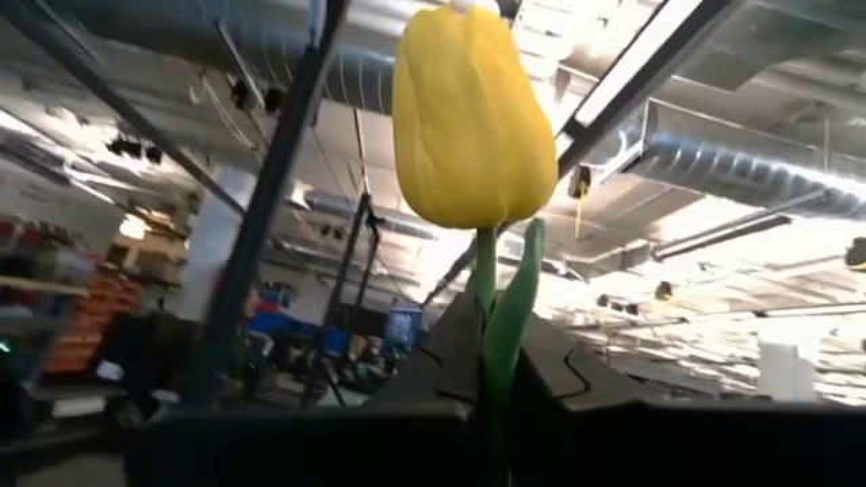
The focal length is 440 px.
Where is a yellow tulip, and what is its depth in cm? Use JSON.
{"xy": [474, 134], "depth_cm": 8.7}
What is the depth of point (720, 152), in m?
2.217
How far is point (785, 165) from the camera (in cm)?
223.8
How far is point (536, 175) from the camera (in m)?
0.089
